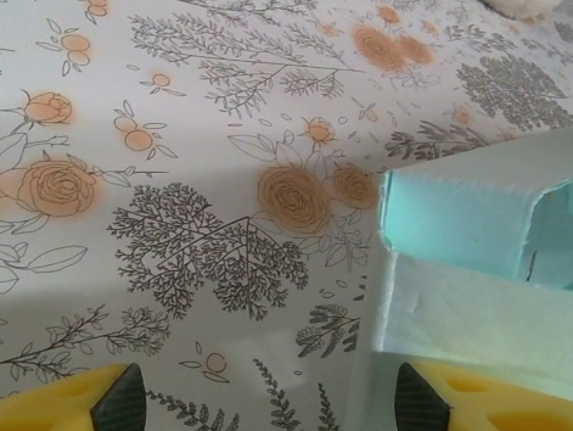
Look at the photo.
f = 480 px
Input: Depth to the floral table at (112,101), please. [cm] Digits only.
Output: 21.2
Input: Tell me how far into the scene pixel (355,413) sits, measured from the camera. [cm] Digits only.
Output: 10.9
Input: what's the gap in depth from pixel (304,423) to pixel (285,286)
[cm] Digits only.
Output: 2.7
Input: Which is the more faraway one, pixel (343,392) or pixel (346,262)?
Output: pixel (346,262)
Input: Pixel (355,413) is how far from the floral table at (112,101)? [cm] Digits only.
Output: 17.1
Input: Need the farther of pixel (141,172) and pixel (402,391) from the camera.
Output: pixel (141,172)
